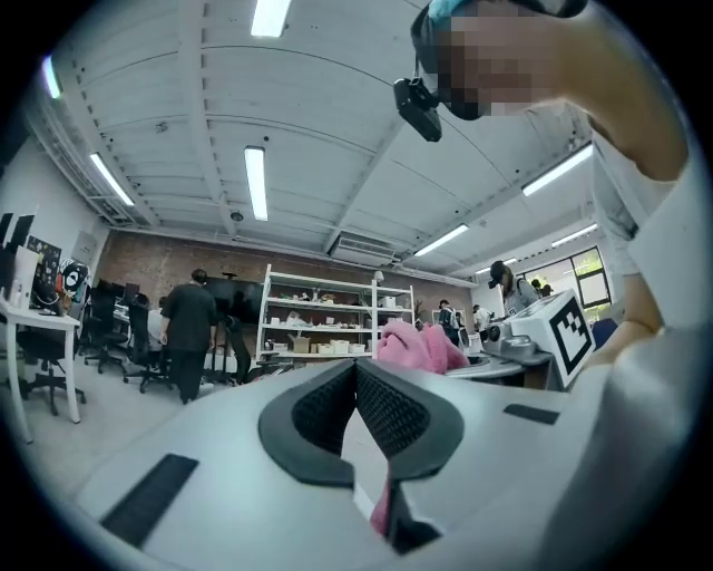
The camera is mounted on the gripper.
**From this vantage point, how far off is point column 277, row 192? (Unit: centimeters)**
234 cm

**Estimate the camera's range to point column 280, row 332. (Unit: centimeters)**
295 cm

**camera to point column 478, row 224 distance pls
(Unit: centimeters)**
289 cm

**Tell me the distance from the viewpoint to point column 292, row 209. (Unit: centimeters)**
275 cm

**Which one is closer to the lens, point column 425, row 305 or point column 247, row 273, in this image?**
point column 247, row 273

